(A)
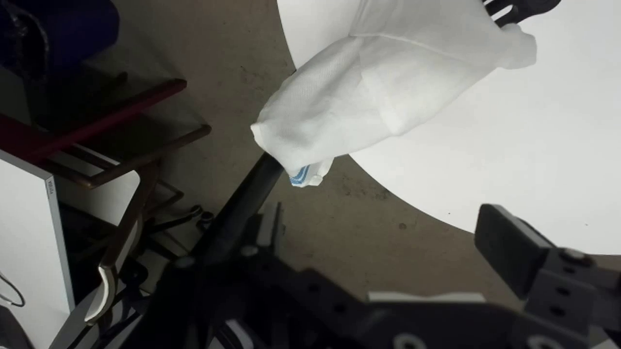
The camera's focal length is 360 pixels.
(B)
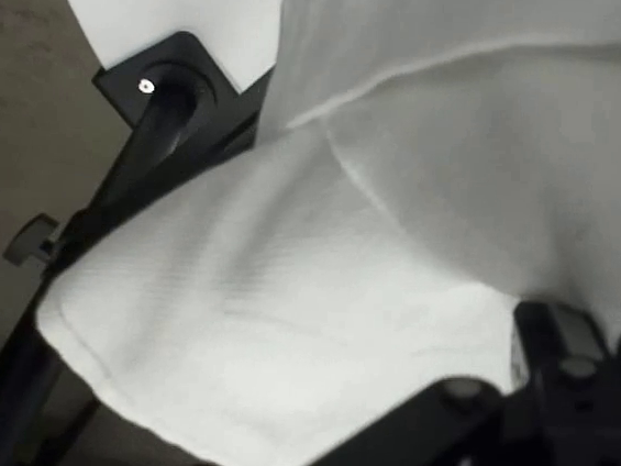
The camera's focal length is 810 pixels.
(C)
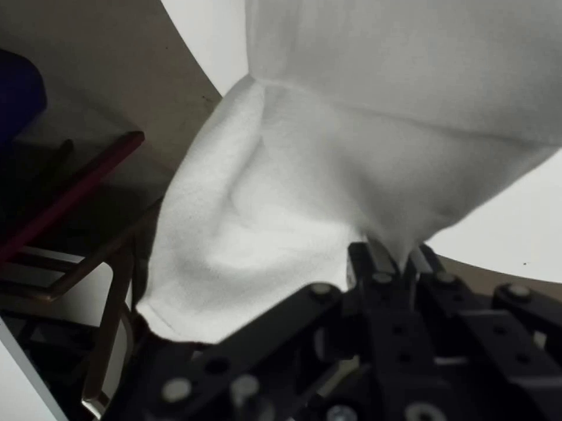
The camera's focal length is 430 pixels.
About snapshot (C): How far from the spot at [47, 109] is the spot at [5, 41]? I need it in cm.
Around 23.7 cm

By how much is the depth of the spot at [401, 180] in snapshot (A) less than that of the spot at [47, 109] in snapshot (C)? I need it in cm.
89.6 cm

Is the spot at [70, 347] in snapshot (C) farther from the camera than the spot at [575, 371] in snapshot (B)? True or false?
True

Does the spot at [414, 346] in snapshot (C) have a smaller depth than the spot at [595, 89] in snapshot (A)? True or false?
True

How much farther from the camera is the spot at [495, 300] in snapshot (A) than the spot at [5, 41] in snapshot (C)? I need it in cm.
43.4 cm

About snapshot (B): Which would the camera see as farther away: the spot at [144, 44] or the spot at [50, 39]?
The spot at [50, 39]

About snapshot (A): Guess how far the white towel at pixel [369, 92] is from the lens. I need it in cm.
Around 29.0 cm

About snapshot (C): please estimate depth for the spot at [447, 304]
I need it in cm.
Around 11.3 cm

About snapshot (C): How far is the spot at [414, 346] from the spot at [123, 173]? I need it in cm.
Around 172.9 cm

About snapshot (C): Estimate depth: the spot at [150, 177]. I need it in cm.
Around 167.9 cm

